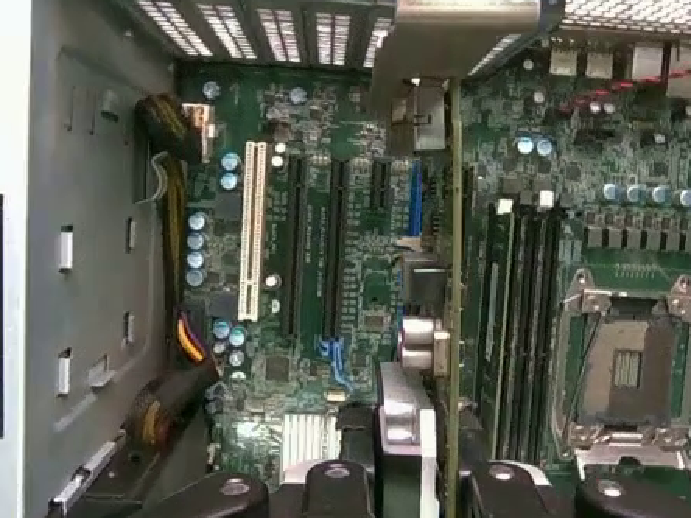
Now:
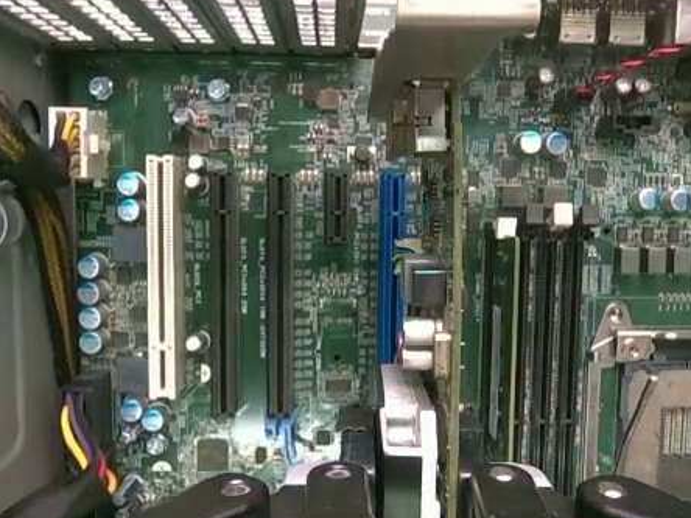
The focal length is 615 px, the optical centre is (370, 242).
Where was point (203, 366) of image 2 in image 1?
[274, 301]
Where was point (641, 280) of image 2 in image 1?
[603, 253]
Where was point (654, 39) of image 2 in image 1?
[619, 75]
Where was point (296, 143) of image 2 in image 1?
[352, 138]
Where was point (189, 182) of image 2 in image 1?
[275, 163]
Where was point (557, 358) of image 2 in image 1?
[538, 308]
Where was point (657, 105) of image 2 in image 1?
[620, 122]
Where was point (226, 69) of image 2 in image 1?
[304, 80]
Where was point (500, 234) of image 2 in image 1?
[500, 211]
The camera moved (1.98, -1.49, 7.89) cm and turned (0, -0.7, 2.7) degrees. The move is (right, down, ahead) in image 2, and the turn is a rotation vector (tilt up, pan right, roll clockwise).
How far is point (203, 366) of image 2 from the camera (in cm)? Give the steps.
In image 1: (274, 301)
Lens distortion: small
Without the rotation = (274, 301) rotated by (0, 0.7, -2.7) degrees = (285, 305)
Disparity in x = 285 − 203 = 82 px
Pixels from centre = 285 − 370 = -85 px
Depth = (focal length × move right − pixels from centre × move ahead) / disparity = (615 × 1.98 − (-85) × 7.89) / 82 = (1217.7 − (-670.65)) / 82 = 1888.35 / 82 = 23.0 cm
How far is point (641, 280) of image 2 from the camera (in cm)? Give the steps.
In image 1: (603, 253)
Lens distortion: small
Without the rotation = (603, 253) rotated by (0, 0.7, -2.7) degrees = (612, 242)
Disparity in y = 242 − 280 = -38 px
Pixels from centre = 242 − 242 = 0 px
Depth = (focal length × move down − pixels from centre × move ahead) / disparity = (615 × (-1.49) − 0 × 7.89) / (-38) = (-916.35 − 0) / (-38) = -916.35 / (-38) = 24.1 cm
